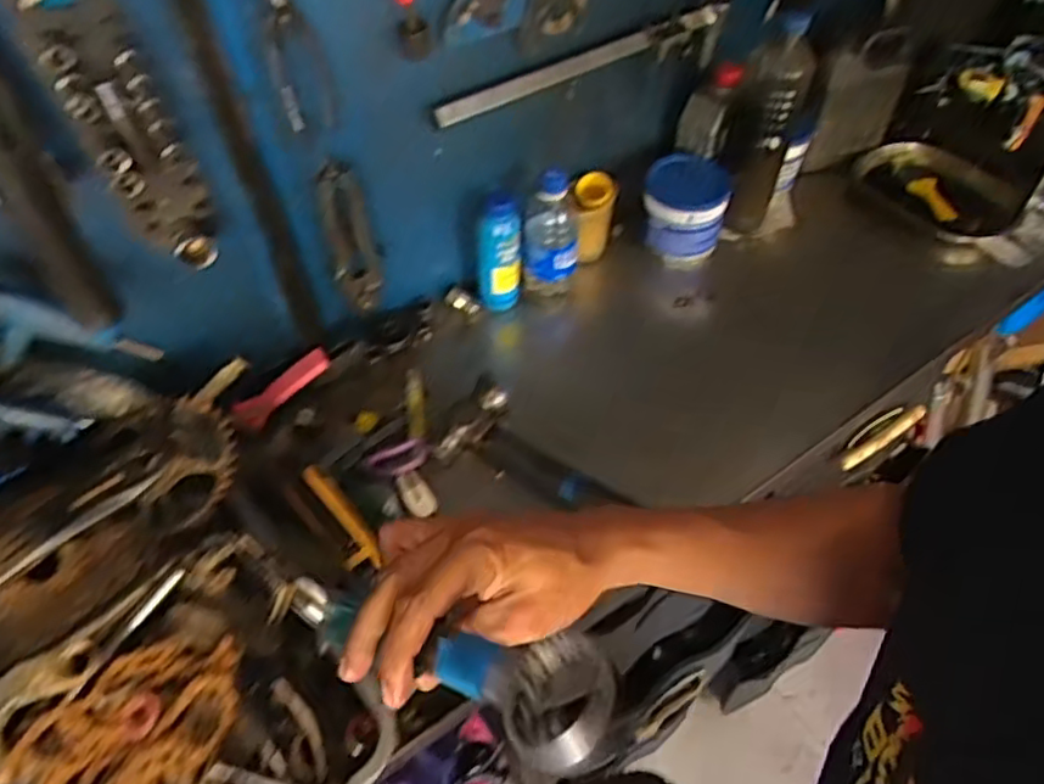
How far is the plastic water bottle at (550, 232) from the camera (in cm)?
91.4
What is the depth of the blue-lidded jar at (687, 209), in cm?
98.1
